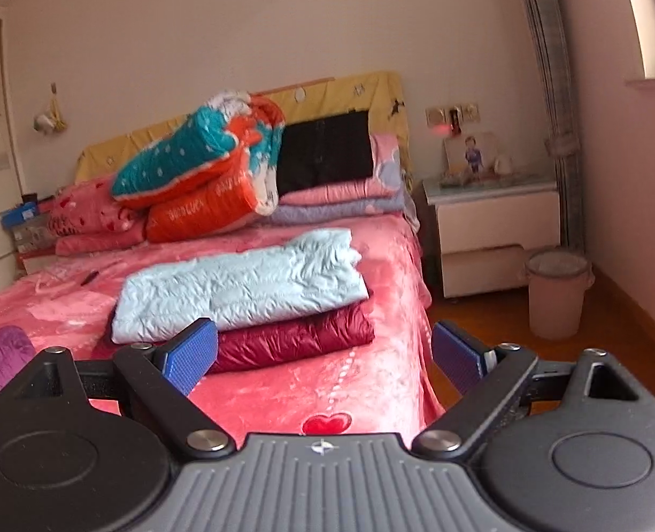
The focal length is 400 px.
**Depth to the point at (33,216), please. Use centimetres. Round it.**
216

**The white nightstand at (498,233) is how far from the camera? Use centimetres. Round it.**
140

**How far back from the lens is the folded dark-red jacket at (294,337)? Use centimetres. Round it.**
62

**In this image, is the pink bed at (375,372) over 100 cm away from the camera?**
No

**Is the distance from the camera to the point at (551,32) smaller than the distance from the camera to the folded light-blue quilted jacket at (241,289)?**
No

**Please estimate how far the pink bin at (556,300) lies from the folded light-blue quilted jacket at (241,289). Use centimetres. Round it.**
103

